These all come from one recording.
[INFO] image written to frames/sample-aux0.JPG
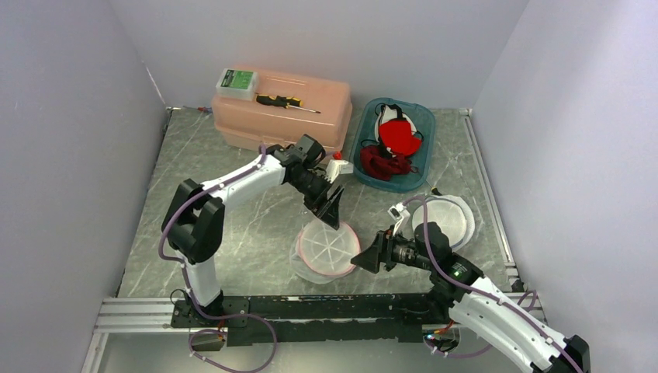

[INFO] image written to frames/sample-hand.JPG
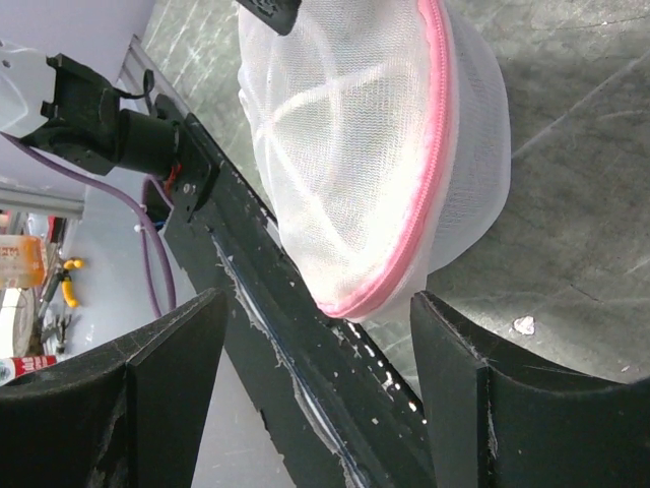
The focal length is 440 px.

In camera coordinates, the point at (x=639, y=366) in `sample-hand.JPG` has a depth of 174 mm.
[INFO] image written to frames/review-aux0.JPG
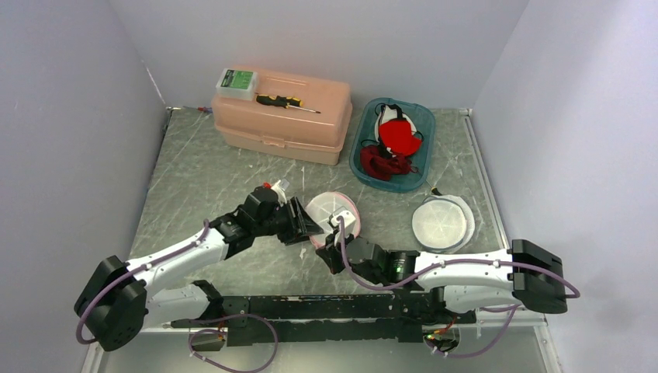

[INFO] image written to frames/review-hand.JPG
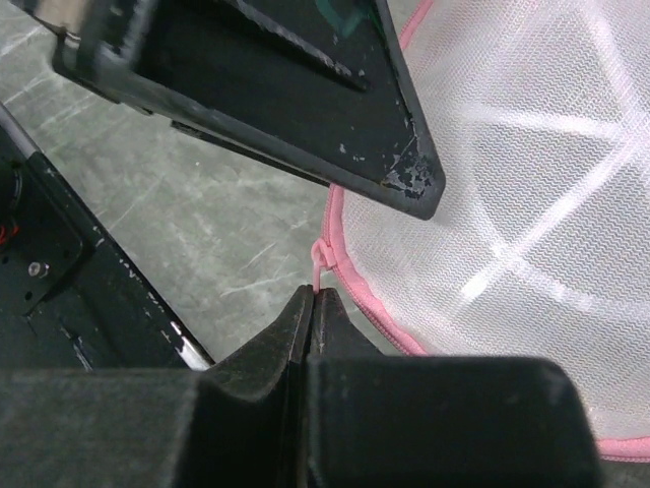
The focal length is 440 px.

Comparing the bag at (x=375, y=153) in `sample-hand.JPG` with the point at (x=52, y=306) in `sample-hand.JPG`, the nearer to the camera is the bag at (x=375, y=153) in `sample-hand.JPG`.
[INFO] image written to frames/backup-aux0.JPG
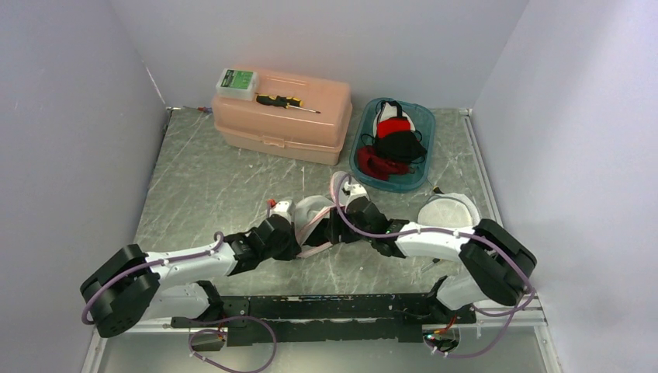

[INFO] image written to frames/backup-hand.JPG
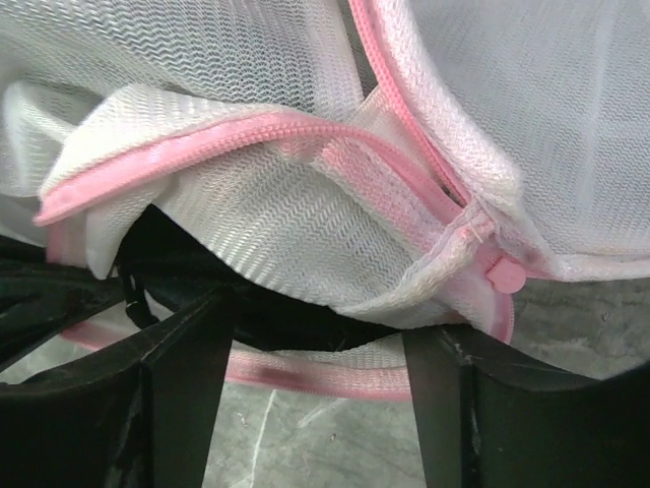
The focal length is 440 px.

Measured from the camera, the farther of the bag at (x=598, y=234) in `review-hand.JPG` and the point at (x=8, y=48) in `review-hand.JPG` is the point at (x=8, y=48) in `review-hand.JPG`.
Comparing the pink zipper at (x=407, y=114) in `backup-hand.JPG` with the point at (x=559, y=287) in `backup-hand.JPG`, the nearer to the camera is the pink zipper at (x=407, y=114) in `backup-hand.JPG`.
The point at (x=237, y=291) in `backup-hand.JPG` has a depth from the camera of 145 mm.
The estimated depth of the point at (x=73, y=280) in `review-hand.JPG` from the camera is 318 mm.
